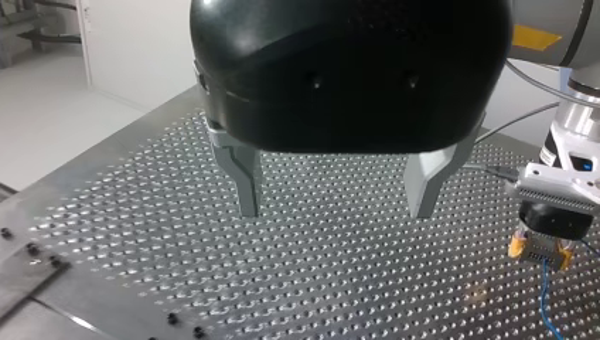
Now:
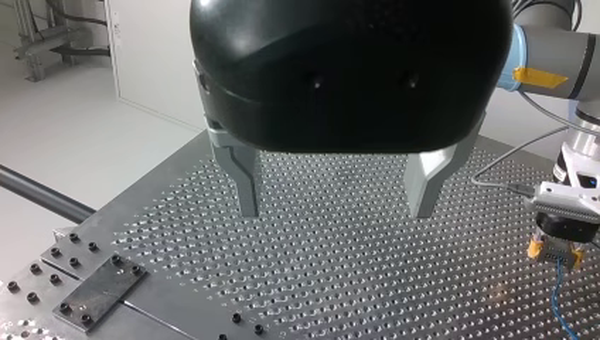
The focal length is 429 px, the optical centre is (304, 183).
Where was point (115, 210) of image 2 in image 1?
[40, 192]
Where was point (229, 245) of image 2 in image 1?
[174, 235]
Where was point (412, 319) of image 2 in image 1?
[384, 320]
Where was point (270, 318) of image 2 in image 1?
[215, 318]
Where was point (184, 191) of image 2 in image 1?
[125, 173]
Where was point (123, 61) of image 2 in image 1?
[95, 49]
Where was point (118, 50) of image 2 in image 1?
[89, 36]
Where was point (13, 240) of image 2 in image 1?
out of view
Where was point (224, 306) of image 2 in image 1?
[158, 305]
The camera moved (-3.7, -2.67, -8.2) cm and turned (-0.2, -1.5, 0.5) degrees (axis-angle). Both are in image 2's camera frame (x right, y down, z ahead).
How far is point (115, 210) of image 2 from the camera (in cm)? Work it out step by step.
In image 1: (40, 192)
Lens distortion: small
Without the rotation = (40, 192) rotated by (0.2, 1.5, -0.5) degrees = (55, 193)
Disparity in x = 55 - 115 = -60 px
Pixels from centre = 55 - 304 = -249 px
Depth = (focal length * move right - pixels from centre * move ahead) / disparity = (429 * (-3.7) - (-249) * (-8.2)) / (-60) = (-1587.3 - 2041.8) / (-60) = -3629.1 / (-60) = 60.5 cm
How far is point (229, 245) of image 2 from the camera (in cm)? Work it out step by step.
In image 1: (174, 235)
Lens distortion: small
Without the rotation = (174, 235) rotated by (0.2, 1.5, -0.5) degrees = (187, 234)
Disparity in x = 187 - 229 = -42 px
Pixels from centre = 187 - 304 = -117 px
Depth = (focal length * move right - pixels from centre * move ahead) / disparity = (429 * (-3.7) - (-117) * (-8.2)) / (-42) = (-1587.3 - 959.4) / (-42) = -2546.7 / (-42) = 60.6 cm
